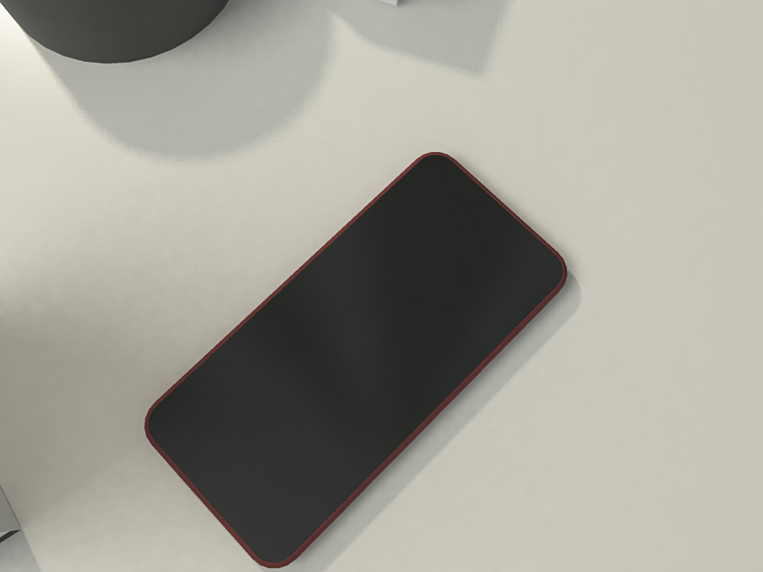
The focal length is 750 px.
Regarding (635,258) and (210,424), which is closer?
(210,424)

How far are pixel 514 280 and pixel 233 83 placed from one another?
141 millimetres

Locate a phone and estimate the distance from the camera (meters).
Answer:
(353, 357), 0.270 meters

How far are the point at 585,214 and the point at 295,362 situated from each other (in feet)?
0.411

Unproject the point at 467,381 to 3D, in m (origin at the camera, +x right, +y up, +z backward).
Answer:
(0.031, -0.034, -0.267)

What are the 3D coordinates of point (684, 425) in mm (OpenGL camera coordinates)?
(109, -50, -269)

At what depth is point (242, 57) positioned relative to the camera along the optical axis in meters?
0.311

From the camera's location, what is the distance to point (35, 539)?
0.865ft

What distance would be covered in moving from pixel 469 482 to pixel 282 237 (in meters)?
0.116

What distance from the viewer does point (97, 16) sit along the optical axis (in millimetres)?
280

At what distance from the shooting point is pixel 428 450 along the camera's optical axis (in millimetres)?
269

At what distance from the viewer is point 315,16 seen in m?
0.315

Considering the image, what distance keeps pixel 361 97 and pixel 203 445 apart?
150mm

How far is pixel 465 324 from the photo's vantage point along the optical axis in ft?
0.892

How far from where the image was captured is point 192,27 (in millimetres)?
309

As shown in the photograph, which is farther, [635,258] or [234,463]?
[635,258]

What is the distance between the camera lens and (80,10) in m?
0.277
